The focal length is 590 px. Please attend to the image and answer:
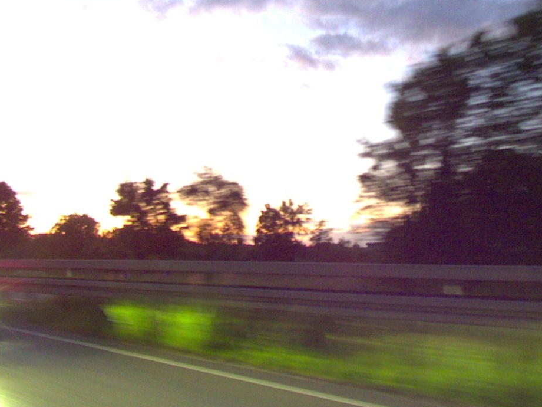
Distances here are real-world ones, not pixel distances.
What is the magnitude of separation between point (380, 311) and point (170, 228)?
106 ft

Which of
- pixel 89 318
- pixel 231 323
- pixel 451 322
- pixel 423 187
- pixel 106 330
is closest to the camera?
pixel 451 322

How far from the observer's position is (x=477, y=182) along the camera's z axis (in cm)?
2125

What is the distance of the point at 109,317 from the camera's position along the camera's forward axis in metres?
11.0

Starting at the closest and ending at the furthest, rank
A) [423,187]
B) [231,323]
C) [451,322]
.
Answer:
[451,322], [231,323], [423,187]

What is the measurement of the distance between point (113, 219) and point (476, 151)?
25.8 metres

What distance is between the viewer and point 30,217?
8191 centimetres

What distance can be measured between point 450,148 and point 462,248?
3892mm

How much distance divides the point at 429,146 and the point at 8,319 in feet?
57.6

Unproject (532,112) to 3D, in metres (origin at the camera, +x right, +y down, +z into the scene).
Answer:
(9.20, -3.13, 19.96)

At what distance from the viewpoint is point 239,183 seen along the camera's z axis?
3474 centimetres

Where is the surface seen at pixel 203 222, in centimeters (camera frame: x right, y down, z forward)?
(-383, 112, 3503)

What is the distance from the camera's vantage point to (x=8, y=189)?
3186 inches

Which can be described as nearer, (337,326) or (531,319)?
(531,319)

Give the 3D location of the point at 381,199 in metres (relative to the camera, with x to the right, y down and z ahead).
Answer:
(4.75, -0.17, 24.74)

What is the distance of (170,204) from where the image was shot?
39.6 metres

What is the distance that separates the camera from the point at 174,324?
962 cm

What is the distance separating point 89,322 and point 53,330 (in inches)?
38.0

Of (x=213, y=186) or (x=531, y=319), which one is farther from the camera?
(x=213, y=186)

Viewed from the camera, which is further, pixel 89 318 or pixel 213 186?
pixel 213 186

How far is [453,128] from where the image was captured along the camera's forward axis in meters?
21.0

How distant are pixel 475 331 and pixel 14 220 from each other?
7712 centimetres

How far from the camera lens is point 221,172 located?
34619mm
